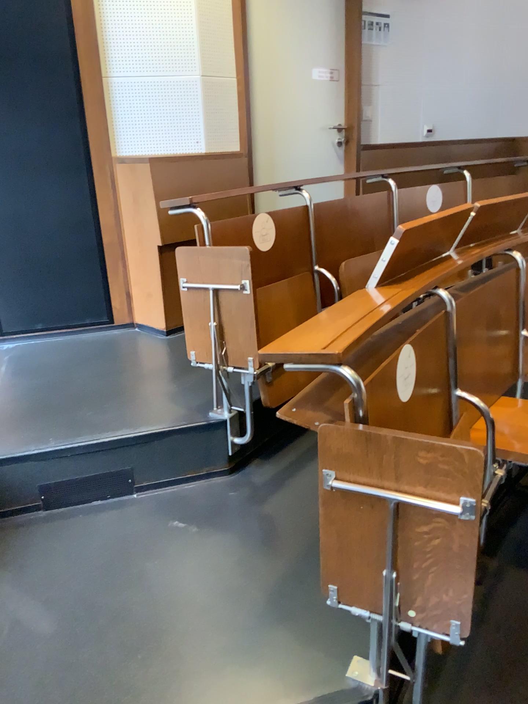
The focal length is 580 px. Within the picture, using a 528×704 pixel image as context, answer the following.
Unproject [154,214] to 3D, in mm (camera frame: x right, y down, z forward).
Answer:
(-535, -638, 2871)

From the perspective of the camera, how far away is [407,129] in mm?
4078

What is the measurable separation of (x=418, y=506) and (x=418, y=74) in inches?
148

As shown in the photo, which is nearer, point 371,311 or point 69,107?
point 371,311

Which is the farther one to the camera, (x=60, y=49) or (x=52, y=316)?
(x=52, y=316)

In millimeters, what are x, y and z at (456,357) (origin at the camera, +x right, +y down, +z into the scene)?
(620, 42, 1867)

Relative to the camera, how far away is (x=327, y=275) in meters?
2.31

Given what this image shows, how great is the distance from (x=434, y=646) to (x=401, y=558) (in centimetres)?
66

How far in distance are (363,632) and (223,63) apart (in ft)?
9.01

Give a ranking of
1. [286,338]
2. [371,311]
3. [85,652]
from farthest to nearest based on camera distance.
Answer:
[85,652], [371,311], [286,338]

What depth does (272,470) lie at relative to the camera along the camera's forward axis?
2.17m

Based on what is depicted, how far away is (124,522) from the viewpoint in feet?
6.25

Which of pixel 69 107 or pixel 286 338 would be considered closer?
pixel 286 338

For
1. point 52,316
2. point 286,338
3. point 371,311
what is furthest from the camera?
point 52,316

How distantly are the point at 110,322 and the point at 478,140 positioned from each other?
3115 millimetres

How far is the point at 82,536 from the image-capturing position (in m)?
1.84

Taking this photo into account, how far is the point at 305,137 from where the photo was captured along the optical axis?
3.63m

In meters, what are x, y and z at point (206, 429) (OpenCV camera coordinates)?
(-0.20, 0.30, 2.09)

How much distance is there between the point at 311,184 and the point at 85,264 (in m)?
1.51

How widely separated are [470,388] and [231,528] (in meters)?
0.90

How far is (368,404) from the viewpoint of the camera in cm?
125

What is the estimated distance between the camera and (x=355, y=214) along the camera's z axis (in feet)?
8.88

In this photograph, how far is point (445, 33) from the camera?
407 centimetres
